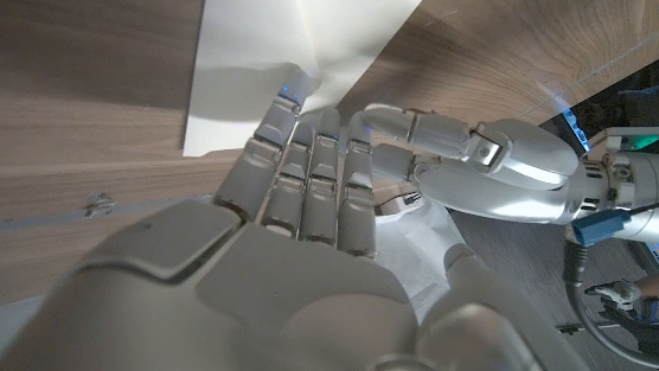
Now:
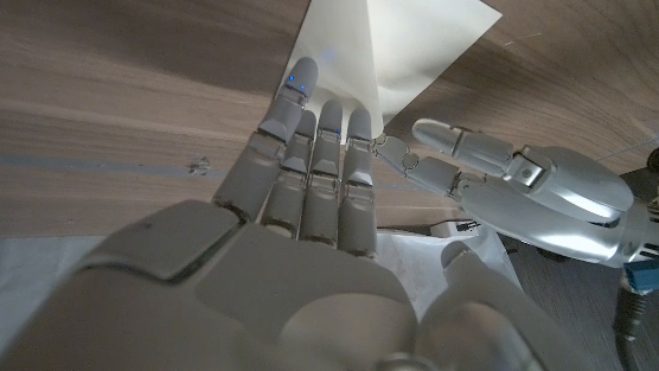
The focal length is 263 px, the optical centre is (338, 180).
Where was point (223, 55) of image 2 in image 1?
[89, 55]
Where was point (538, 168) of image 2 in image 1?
[495, 146]
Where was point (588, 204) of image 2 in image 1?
[542, 174]
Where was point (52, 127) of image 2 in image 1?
out of view
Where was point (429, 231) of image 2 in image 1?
[380, 210]
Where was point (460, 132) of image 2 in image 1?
[413, 115]
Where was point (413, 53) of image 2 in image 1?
[346, 33]
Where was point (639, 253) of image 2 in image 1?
[581, 208]
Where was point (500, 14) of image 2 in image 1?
out of view
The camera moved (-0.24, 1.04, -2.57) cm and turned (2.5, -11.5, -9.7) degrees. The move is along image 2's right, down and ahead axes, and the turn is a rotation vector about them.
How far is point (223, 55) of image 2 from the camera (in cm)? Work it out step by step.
Match in image 1: (89, 55)
Lens distortion: small, but non-square pixels can throw off triangulation
Estimated depth ≈ 15.3 cm
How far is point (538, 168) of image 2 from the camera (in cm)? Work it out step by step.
Match in image 1: (495, 146)
Lens distortion: small
With the camera's turn undone = (495, 146) rotated by (-2.5, 11.5, 9.7) degrees = (580, 189)
Shift in x = 580 - 538 = 42 px
Pixels from centre = 580 - 338 = 242 px
Depth = (focal length · move right - pixels from centre · move ahead) / shift = (263 · (-0.24) - 242 · (-2.57)) / 42 = (-63.12 - (-621.94)) / 42 = 558.82 / 42 = 13.3 cm
